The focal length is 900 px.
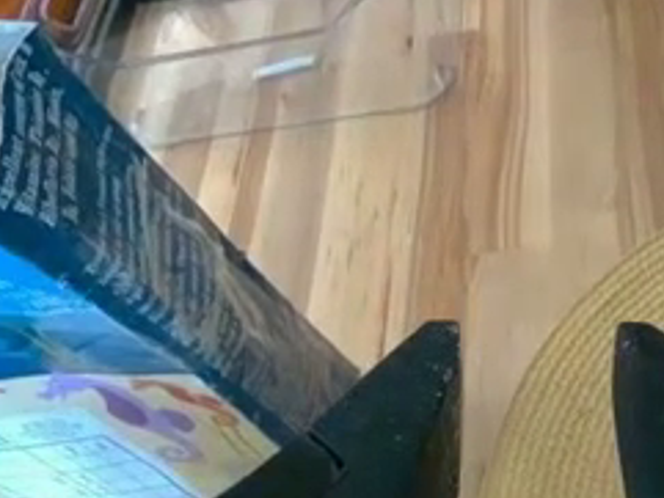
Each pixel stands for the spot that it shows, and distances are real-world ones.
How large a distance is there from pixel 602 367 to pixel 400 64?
0.842 ft

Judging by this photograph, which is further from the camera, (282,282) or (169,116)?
(169,116)

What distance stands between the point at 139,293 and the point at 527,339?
0.761 feet

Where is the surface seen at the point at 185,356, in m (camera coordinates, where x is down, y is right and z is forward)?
(0.035, -0.046, 0.303)

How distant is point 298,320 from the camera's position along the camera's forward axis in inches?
15.52

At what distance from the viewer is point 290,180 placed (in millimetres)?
566

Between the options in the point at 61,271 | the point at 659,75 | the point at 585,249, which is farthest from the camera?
the point at 659,75

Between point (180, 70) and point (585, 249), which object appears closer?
point (585, 249)

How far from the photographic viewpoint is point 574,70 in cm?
52.7

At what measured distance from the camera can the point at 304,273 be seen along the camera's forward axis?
1.715ft

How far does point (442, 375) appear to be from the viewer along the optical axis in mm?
88

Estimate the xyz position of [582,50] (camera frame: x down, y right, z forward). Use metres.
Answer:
(-0.123, 0.156, 0.533)

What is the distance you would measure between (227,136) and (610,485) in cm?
34.3

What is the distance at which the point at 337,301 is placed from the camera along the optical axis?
0.503 metres

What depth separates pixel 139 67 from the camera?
0.679 metres

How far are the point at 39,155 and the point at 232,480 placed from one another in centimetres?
20.2

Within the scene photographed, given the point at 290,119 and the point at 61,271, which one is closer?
the point at 61,271

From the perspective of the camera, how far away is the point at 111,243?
0.267 metres

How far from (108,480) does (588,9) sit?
389mm

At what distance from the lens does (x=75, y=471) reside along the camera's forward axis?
41.0 cm

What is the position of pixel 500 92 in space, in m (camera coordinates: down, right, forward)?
(-0.097, 0.104, 0.540)

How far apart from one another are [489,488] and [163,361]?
18.1 centimetres

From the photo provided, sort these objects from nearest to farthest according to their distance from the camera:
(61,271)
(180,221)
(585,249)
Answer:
(61,271), (180,221), (585,249)
